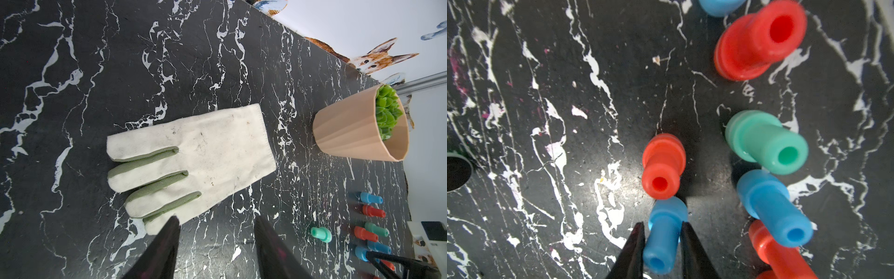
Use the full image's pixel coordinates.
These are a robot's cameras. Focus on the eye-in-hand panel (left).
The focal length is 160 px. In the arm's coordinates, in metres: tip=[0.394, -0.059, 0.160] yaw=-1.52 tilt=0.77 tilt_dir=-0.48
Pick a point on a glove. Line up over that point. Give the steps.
Glove: at (193, 154)
Going straight down, the gripper lands at: (175, 192)
Offset right in the picture: about 0.025 m
Offset up in the picture: about 0.049 m
Picture right, in the arm's axes = (cos(yaw), sin(yaw)) = (cos(-1.52), sin(-1.52)) = (0.051, -0.999)
Picture up, in the arm's axes = (-sin(yaw), cos(yaw)) = (0.999, 0.051)
Move = offset right * picture right + offset up * picture up = 0.025 * (0.051, -0.999) + 0.049 * (0.999, 0.051) = (0.050, -0.022) m
Goal = tip + move = (0.394, -0.059) + (0.050, -0.022) = (0.444, -0.081) m
Distance to move = sqrt(0.050^2 + (-0.022)^2) = 0.055 m
Lined up already (within 0.02 m)? 0.055 >= 0.02, so no
